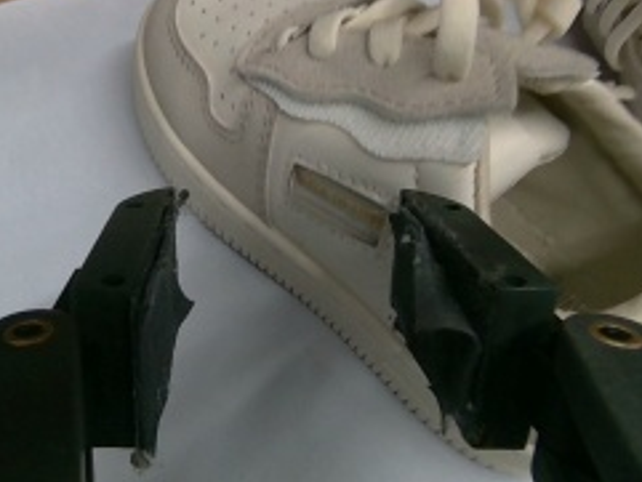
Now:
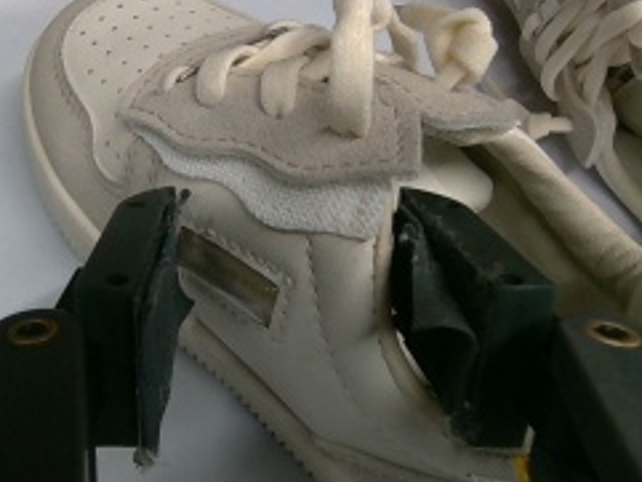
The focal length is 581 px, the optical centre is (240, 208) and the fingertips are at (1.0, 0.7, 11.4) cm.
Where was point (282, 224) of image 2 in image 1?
[392, 155]
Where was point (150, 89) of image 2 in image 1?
[262, 47]
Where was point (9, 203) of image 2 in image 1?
[120, 156]
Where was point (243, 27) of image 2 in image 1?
out of view
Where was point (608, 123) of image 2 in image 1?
out of view
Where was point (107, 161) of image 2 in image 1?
[223, 111]
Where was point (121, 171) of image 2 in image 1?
[236, 119]
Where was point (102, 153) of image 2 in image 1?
[218, 104]
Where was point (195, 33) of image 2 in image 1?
[294, 1]
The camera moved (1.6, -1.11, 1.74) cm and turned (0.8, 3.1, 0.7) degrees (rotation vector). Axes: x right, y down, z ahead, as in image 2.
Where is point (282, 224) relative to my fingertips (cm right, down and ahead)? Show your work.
In image 1: (392, 155)
Lens distortion: small
Without the rotation = (392, 155) rotated by (-0.8, -3.1, -0.7) degrees = (358, 162)
Parallax in x = 358 - 282 = 76 px
Pixels from centre = 358 - 240 = 118 px
Depth = (focal length · move right - pixels from centre · move ahead) / parallax = (581 · 1.6 - 118 · 1.74) / 76 = (929.6 - 205.32) / 76 = 724.28 / 76 = 9.5 cm
Right of the camera = (x - centre x) · depth / focal length = (282 - 240) · 9.5 / 581 = 0.7 cm
Down from the camera = (y - centre y) · depth / focal length = (224 - 208) · 9.5 / 581 = 0.3 cm
Offset = (right, down, depth) - fingertips = (0.7, 0.3, 9.5) - (1.0, 0.7, 11.4) = (-0.3, -0.4, -1.9) cm
Is that point where the fingertips would close? yes
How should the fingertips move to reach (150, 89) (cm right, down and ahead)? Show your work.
In image 1: (262, 47)
Lens distortion: small
Without the rotation = (262, 47) rotated by (-0.8, -3.1, -0.7) degrees = (229, 56)
Parallax in x = 229 - 150 = 79 px
Pixels from centre = 229 - 240 = -11 px
Depth = (focal length · move right - pixels from centre · move ahead) / parallax = (581 · 1.6 - (-11) · 1.74) / 79 = (929.6 - (-19.14)) / 79 = 948.74 / 79 = 12.0 cm
Right of the camera = (x - centre x) · depth / focal length = (150 - 240) · 12.0 / 581 = -1.9 cm
Down from the camera = (y - centre y) · depth / focal length = (89 - 208) · 12.0 / 581 = -2.5 cm
Offset = (right, down, depth) - fingertips = (-1.9, -2.5, 12.0) - (1.0, 0.7, 11.4) = (-2.9, -3.2, 0.6) cm
Is that point where the fingertips would close? no
